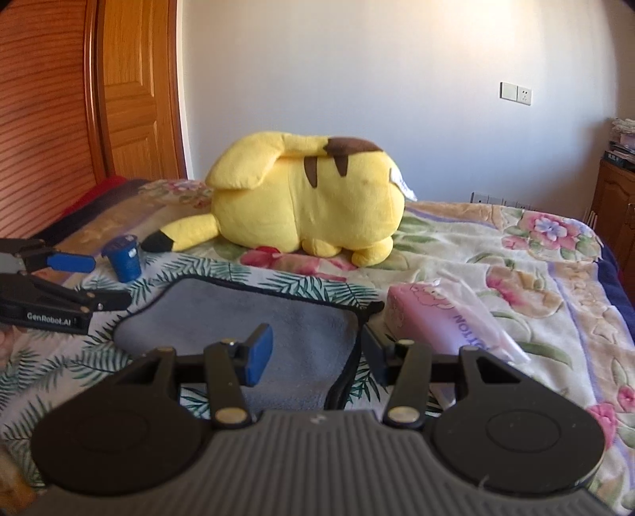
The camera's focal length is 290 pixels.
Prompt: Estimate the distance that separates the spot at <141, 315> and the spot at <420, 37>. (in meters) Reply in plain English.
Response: The vector from the spot at <141, 315> to the spot at <420, 37> has a length of 1.469 meters.

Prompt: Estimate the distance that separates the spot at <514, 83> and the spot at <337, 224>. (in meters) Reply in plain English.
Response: The vector from the spot at <514, 83> to the spot at <337, 224> has a length of 1.254 meters.

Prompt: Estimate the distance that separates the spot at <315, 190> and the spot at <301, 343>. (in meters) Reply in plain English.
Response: The vector from the spot at <315, 190> to the spot at <301, 343> has a length of 0.278 meters.

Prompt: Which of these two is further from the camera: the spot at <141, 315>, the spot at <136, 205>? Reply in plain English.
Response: Of the spot at <141, 315> and the spot at <136, 205>, the one farther from the camera is the spot at <136, 205>.

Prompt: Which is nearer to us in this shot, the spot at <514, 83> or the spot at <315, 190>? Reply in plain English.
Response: Between the spot at <514, 83> and the spot at <315, 190>, the one more in the foreground is the spot at <315, 190>.

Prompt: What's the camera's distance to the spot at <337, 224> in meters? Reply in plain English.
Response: The distance between the lens and the spot at <337, 224> is 0.493 meters.

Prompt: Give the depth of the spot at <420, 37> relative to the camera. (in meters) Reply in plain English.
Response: Judging by eye, the spot at <420, 37> is 1.009 meters from the camera.

